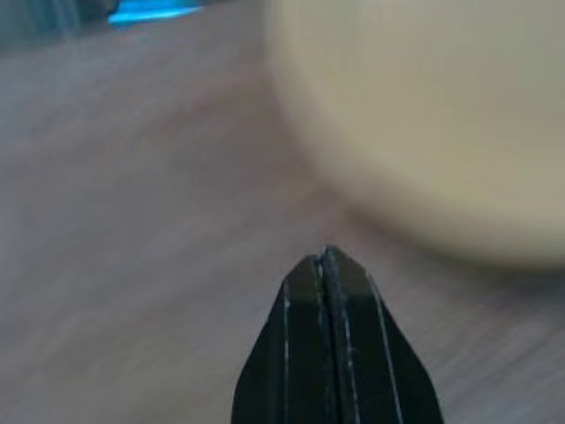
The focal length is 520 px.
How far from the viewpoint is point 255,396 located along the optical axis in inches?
2.88

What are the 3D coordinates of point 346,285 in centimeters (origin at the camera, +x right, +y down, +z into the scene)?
(1.0, 1.2, 8.6)

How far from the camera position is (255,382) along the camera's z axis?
7.5 centimetres

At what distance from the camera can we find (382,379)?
7.0cm

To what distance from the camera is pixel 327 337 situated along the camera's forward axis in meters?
0.078

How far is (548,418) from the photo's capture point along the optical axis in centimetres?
15.6

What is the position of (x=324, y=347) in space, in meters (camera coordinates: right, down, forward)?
(0.006, 0.020, 0.076)

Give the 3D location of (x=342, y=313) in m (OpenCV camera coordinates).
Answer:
(0.009, 0.015, 0.080)

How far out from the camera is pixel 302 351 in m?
0.076

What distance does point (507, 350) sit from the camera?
17.4 centimetres

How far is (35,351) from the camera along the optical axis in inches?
8.17

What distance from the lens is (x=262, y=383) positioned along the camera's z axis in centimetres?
7.4
